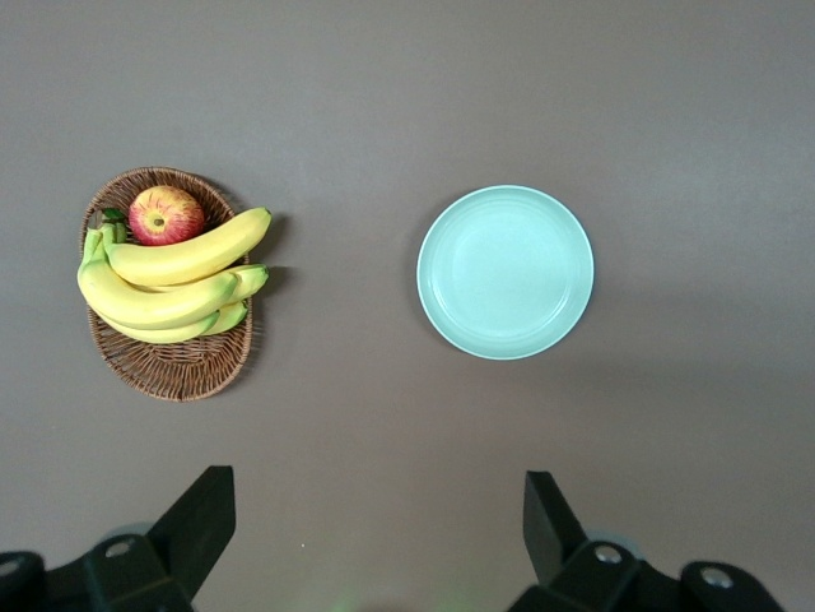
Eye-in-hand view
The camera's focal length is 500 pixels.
Q: Would the centre of the photo get closer to the brown wicker basket at column 187, row 370 if the brown wicker basket at column 187, row 370 were nudged slightly leftward?
A: no
Q: Swinging the camera to the right, is the brown wicker basket at column 187, row 370 lost from view earlier or later than the middle of the current shot?
A: earlier
